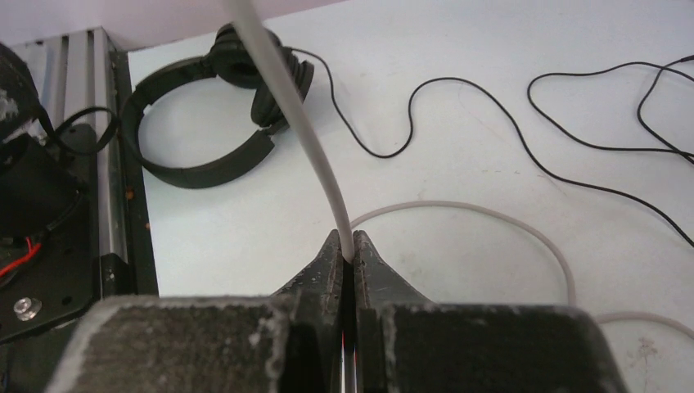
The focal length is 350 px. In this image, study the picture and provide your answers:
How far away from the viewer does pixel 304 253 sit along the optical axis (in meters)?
0.256

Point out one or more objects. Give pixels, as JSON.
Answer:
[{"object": "grey cable", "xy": [315, 164]}]

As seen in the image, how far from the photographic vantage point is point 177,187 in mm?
296

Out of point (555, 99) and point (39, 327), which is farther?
point (555, 99)

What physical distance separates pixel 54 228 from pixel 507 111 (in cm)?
39.4

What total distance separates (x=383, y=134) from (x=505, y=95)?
0.138m

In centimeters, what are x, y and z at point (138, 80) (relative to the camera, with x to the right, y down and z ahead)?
(-23.8, -13.1, 39.3)

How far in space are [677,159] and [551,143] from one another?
0.339 ft

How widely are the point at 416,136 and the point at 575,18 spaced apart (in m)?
0.313

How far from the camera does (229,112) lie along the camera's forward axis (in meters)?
0.348

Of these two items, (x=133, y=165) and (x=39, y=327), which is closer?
(x=39, y=327)

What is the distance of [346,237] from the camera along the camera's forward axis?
11.6 centimetres

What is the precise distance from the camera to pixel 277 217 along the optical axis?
275mm

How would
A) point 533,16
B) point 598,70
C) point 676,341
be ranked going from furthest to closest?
point 533,16 → point 598,70 → point 676,341

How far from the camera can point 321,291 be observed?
0.280 ft

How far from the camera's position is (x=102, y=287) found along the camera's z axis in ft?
0.786

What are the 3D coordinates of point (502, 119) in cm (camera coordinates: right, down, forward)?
(14.6, -7.5, 33.6)

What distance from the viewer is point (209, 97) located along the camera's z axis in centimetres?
36.5
